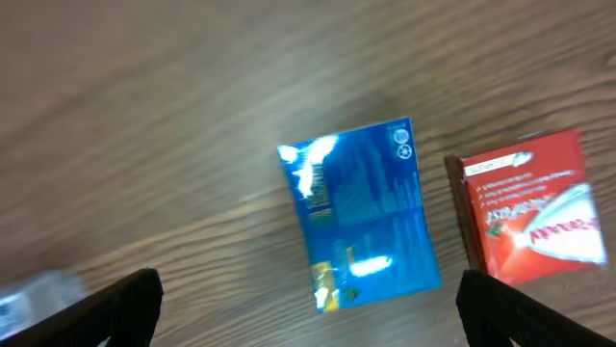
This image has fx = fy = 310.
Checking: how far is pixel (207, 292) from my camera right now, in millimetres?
The camera is separated from pixel (207, 292) by 239 mm.
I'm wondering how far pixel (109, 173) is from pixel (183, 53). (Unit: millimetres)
As the crow flies, pixel (183, 53) to pixel (109, 173) is 105 mm.
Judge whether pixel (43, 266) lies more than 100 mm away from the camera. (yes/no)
Yes
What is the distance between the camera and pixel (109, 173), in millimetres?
The distance from the camera to pixel (109, 173) is 232 mm.
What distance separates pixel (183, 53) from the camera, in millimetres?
Looking through the camera, pixel (183, 53) is about 217 mm away.
